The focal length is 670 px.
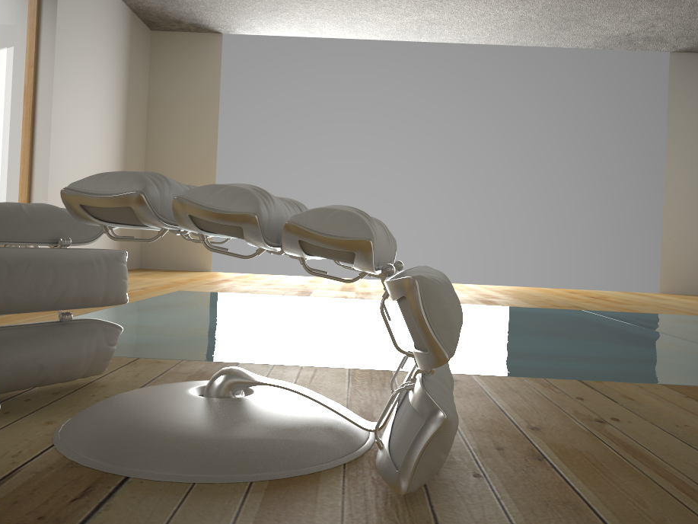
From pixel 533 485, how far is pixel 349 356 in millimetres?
1089

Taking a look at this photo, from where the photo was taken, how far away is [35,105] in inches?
189

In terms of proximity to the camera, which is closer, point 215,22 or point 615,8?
point 615,8

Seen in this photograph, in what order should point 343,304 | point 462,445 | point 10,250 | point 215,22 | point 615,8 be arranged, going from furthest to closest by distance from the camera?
point 215,22 → point 615,8 → point 343,304 → point 10,250 → point 462,445

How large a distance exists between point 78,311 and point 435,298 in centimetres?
236

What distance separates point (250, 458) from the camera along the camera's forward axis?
0.98 m

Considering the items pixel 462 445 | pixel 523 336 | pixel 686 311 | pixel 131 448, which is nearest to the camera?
pixel 131 448

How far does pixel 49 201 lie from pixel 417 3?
134 inches

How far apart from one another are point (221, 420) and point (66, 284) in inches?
20.0

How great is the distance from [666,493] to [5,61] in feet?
15.4

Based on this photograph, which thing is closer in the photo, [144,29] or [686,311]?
[686,311]

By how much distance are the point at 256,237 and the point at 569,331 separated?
2.37 metres

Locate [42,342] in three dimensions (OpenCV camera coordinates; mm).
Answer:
(-613, 160, 1351)

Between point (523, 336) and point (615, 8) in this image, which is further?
point (615, 8)

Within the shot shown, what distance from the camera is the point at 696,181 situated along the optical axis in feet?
22.4

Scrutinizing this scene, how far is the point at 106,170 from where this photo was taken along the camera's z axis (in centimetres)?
589

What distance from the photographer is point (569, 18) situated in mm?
5960

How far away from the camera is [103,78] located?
5.68 meters

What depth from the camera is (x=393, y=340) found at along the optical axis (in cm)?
99

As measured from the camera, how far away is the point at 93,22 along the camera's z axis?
5407 mm

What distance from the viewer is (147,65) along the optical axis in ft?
22.3

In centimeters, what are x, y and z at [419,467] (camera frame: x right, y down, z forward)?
(9, 27, 89)

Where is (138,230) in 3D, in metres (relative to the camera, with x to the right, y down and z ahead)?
(-2.13, -0.32, 6.81)
